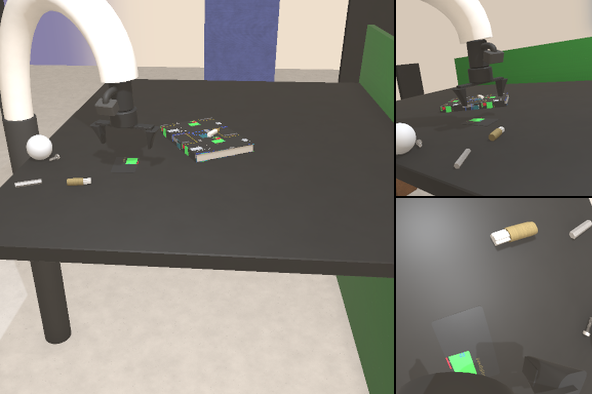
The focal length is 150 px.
[request] Between the plug near (514, 232) and the bolt near (588, 327), how far is it?
[reply] About 153 millimeters.
[request] Quick check: how far is the surface at (516, 221) from the surface at (464, 341)?
[reply] About 140 millimeters.
[request] Measure the straight-line distance from the surface at (499, 206) to the surface at (397, 364).
[reply] About 212 millimeters.
[request] i need the depth for the plug near (514, 232)
[reply] About 131 millimeters.
[request] In this image, which is closer: the surface at (470, 221) or the bolt near (588, 327)?
[reply] The surface at (470, 221).
[request] Quick one: depth of the surface at (499, 206)?
[reply] About 140 millimeters.
[request] i need the depth for the surface at (397, 364)
[reply] About 127 millimeters.
[request] How far is the surface at (527, 319) located from the surface at (467, 308)?
[reply] About 66 millimeters.
